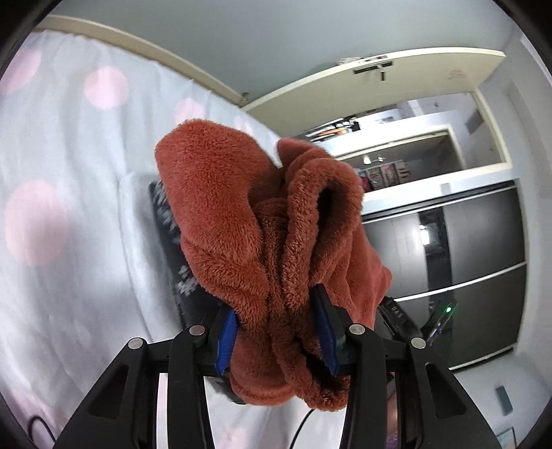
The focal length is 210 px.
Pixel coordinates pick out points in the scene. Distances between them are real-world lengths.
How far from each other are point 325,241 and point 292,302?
34 mm

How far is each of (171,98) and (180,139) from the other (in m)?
0.218

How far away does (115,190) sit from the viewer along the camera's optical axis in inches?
6.03

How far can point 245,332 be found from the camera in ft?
0.316

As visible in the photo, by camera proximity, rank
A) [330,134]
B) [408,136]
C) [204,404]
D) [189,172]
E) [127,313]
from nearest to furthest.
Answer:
[204,404], [189,172], [127,313], [408,136], [330,134]

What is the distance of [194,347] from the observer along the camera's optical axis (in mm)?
67

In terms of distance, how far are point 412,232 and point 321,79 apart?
4.421 feet

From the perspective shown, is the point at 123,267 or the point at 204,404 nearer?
the point at 204,404

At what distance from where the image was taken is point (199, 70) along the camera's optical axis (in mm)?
864

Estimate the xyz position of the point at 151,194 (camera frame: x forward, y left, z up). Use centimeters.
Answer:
(16.3, 11.1, 3.4)

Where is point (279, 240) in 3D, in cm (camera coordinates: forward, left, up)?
(10.1, -0.2, -0.4)

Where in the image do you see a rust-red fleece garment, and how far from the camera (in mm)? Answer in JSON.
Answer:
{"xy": [255, 221], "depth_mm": 100}

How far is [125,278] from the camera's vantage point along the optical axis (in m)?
0.149

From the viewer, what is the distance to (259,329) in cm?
9.6

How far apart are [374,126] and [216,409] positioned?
3.117m

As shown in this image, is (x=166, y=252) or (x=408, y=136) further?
(x=408, y=136)

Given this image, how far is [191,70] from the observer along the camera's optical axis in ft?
2.770

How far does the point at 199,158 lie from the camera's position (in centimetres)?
9.0
